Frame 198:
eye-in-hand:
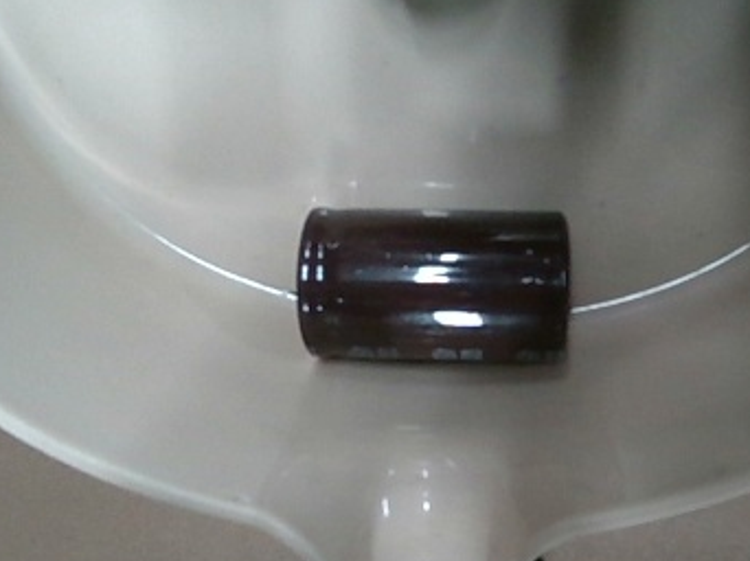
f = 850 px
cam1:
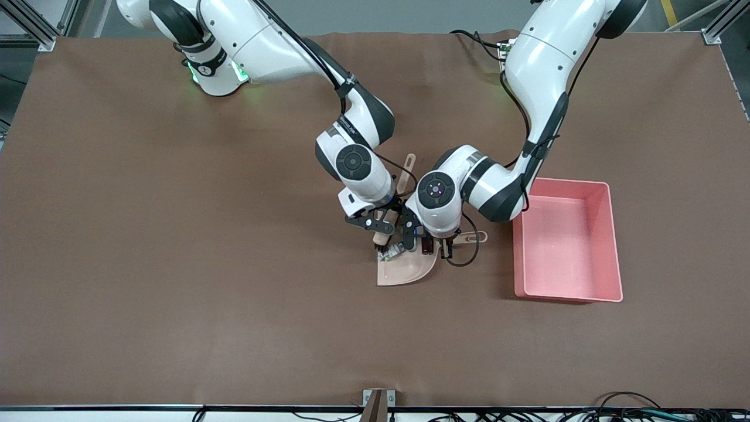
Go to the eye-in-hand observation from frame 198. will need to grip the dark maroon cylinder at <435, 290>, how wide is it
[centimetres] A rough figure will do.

Around 3 cm, I'd say.

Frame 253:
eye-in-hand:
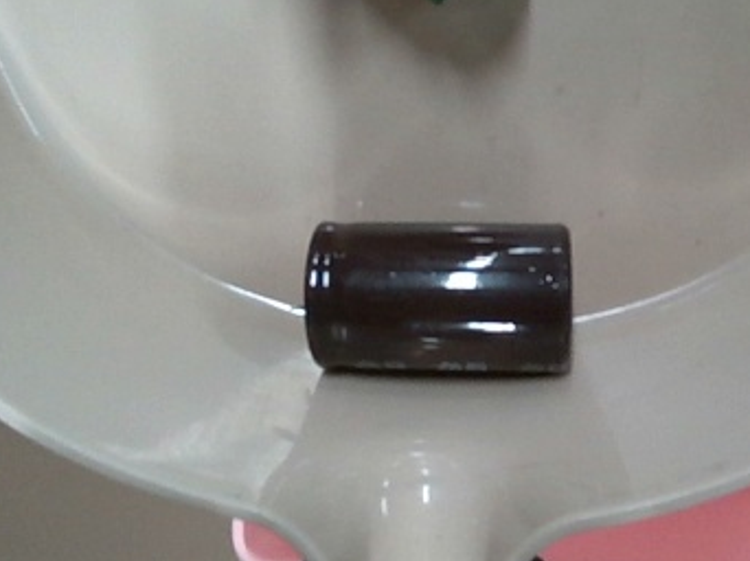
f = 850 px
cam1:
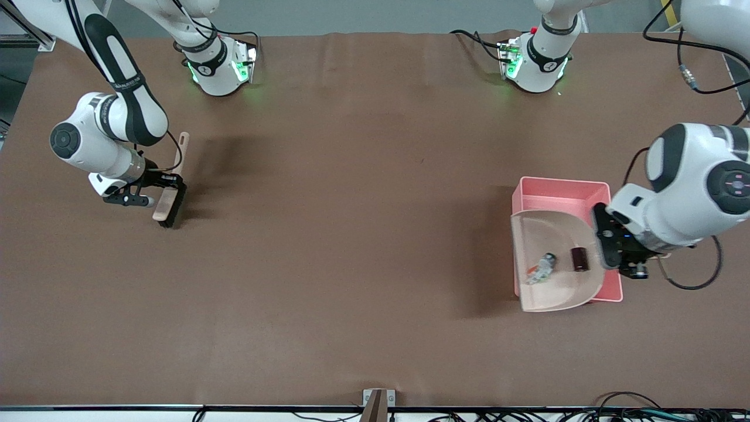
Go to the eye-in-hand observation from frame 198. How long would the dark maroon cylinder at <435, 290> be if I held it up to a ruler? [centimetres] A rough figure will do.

Somewhere around 5 cm.

